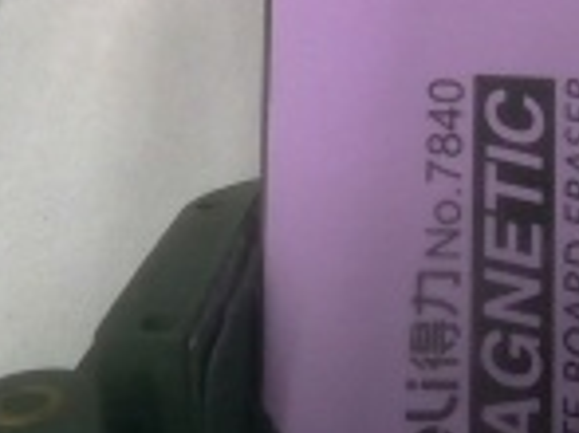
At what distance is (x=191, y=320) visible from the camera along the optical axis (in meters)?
0.073

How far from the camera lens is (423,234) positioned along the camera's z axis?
80 millimetres

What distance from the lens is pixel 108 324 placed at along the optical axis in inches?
2.94

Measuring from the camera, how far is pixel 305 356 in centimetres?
7.9

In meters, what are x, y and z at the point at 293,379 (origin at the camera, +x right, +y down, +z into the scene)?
(0.001, 0.015, 0.080)

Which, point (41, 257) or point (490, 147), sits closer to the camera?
point (490, 147)

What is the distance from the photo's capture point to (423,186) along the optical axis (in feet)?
0.262

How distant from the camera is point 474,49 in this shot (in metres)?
0.081

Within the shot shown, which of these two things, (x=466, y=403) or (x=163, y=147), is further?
(x=163, y=147)

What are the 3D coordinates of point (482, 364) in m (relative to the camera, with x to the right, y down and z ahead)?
(0.018, 0.014, 0.078)

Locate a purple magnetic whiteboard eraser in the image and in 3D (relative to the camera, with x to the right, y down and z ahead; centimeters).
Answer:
[510, 234], at (2.1, 0.2, 7.9)

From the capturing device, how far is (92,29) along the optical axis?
133 millimetres

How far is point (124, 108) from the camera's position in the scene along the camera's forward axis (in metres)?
0.131

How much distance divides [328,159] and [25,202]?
0.207 ft

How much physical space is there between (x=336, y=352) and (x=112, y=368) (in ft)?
0.065
